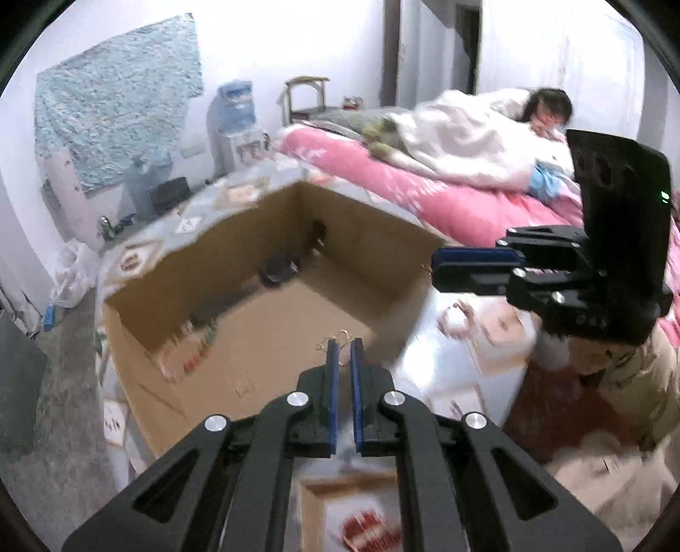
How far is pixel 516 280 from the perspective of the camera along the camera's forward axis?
111 mm

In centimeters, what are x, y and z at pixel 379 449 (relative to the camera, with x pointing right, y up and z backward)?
(1.1, -4.7, -6.4)

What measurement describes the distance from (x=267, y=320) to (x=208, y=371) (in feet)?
0.306

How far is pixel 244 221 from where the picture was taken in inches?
11.10

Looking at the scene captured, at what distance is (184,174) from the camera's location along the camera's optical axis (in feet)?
4.925

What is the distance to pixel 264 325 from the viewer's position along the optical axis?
293 millimetres

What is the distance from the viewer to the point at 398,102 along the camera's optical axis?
81.52 inches

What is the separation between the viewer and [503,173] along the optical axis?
18.58 inches

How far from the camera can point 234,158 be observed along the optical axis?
1.513 meters

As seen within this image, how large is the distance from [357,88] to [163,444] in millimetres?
2631

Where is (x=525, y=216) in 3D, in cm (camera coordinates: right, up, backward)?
(38.0, 14.2, -42.3)

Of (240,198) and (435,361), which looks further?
(240,198)

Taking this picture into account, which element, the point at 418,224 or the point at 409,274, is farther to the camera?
the point at 409,274

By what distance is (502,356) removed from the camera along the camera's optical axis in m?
0.257

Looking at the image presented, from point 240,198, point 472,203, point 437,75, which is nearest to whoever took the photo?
point 472,203

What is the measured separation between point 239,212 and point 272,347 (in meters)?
0.155

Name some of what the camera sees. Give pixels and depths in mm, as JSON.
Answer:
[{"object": "watch", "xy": [279, 272], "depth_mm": 331}, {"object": "open cardboard box", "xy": [272, 340], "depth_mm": 280}]

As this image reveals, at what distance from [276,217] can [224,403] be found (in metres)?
0.226
